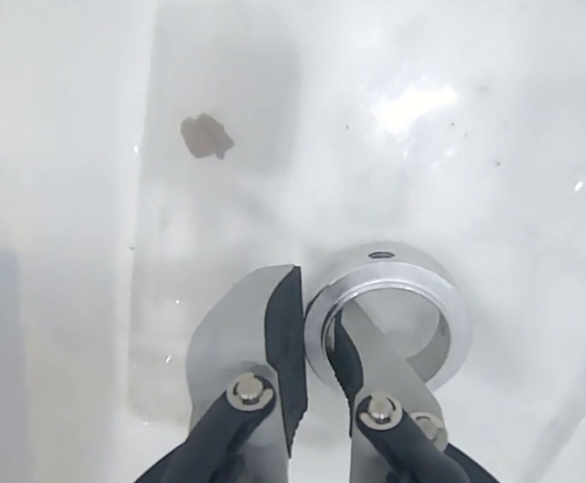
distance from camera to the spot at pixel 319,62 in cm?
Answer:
Approximately 11.5 cm.
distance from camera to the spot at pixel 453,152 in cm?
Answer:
Approximately 12.1 cm.
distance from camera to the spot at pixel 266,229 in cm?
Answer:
Approximately 12.7 cm.
